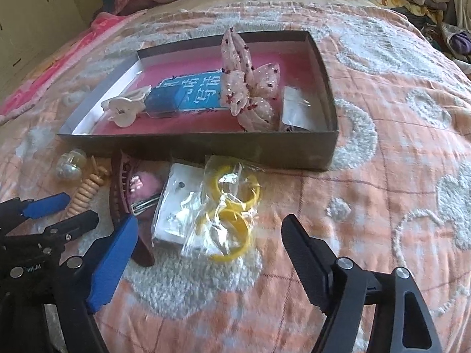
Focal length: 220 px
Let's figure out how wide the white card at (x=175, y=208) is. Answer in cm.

3.1 centimetres

